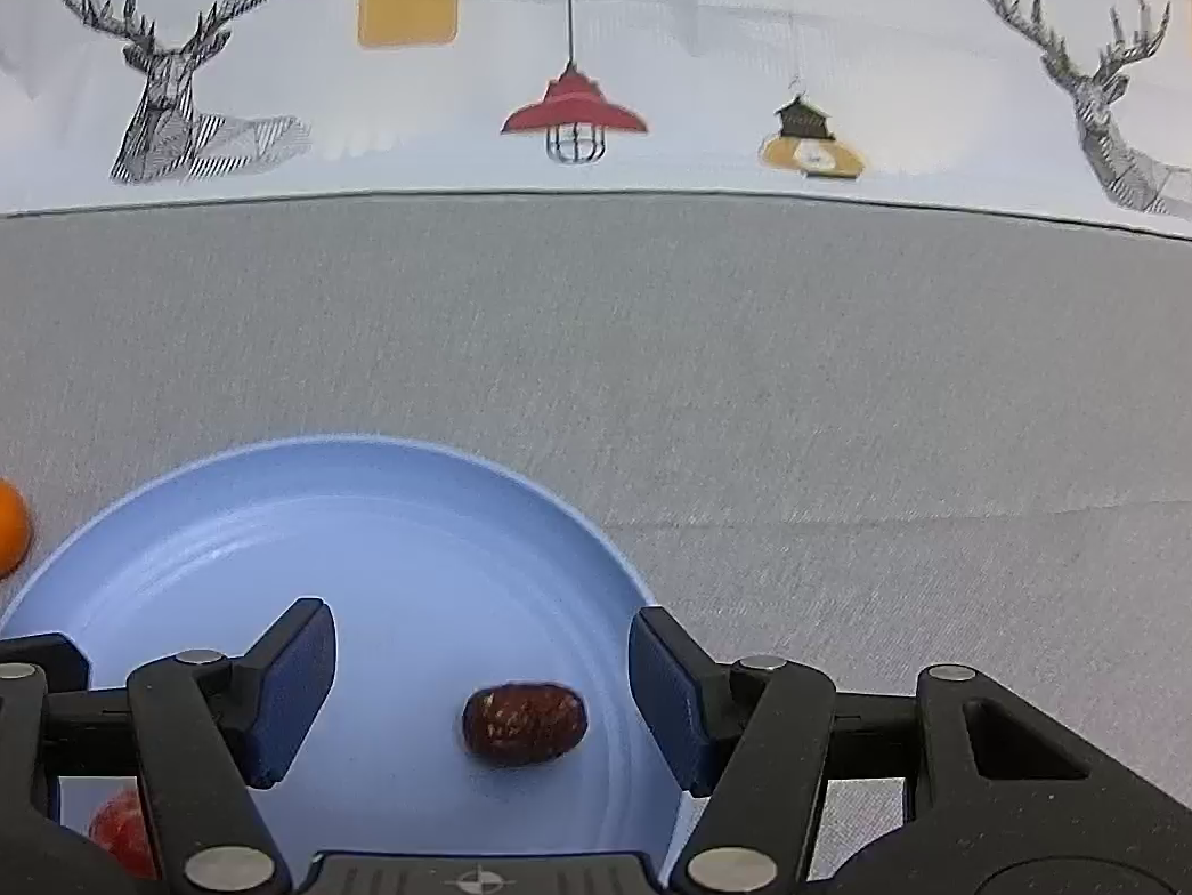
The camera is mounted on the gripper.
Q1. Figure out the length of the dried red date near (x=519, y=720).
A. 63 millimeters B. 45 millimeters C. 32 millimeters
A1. C

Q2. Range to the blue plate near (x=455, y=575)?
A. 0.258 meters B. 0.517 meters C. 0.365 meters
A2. A

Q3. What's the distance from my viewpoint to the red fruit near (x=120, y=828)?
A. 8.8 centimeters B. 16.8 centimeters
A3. B

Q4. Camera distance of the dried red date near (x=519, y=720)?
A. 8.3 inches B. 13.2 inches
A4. A

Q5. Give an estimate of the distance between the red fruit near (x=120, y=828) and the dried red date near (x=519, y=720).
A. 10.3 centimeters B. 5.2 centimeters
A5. A

